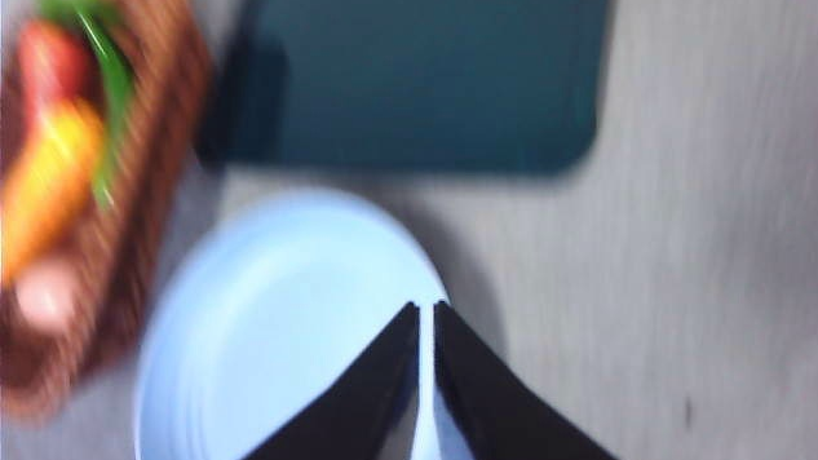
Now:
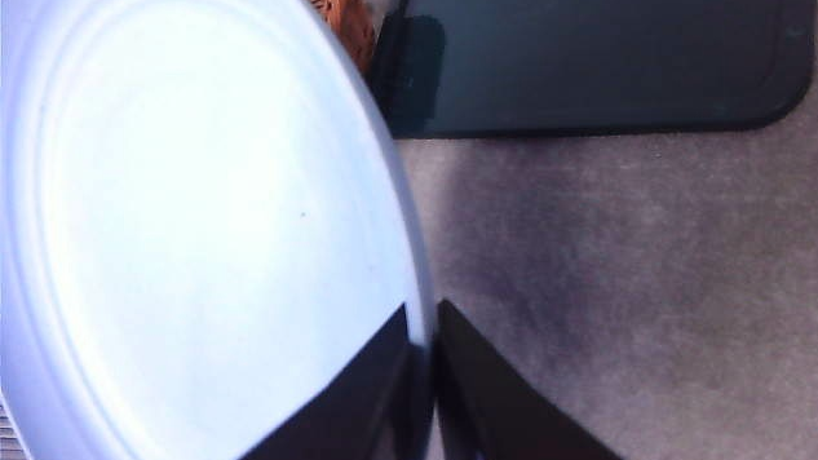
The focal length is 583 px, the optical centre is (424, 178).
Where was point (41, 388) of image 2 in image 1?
out of view
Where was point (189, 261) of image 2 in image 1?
out of view
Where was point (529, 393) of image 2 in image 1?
on the gripper
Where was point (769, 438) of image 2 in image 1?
hidden
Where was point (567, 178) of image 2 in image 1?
[397, 210]
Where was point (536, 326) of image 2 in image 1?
hidden
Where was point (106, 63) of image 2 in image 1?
out of view
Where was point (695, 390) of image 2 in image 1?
hidden
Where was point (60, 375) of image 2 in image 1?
out of view
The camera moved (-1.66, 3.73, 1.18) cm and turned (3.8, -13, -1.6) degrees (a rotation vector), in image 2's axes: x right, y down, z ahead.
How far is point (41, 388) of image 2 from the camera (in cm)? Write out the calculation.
Match in image 1: out of view, so can't triangulate
Estimated depth ~ 19.6 cm
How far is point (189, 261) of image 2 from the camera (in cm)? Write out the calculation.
Match in image 1: out of view, so can't triangulate
Estimated depth ~ 17.5 cm
